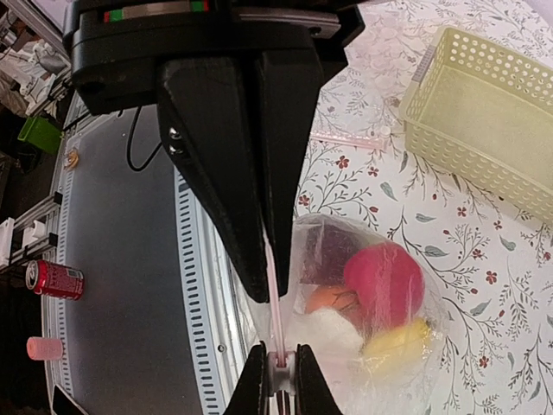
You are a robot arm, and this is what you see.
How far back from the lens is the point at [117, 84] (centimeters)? 6.8 centimeters.
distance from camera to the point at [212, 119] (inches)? 2.8 inches.
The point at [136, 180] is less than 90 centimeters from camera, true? Yes.
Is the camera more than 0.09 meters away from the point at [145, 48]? No.
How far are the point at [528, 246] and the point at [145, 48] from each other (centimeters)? 43.0 centimeters.
